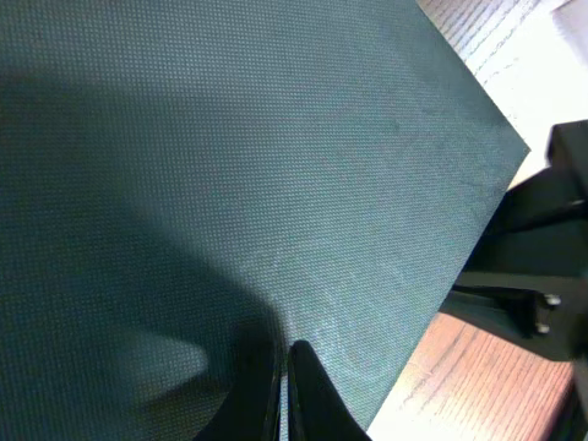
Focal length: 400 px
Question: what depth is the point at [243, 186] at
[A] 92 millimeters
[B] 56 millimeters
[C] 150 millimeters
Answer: A

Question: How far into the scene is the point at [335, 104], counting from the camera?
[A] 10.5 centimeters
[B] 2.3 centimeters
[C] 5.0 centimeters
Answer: A

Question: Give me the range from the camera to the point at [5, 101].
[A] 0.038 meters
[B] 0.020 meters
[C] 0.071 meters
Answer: C

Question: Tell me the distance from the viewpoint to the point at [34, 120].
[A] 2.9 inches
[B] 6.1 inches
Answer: A

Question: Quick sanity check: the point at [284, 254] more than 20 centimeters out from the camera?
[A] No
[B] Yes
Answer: A

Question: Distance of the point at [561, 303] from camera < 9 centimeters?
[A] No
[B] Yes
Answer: A

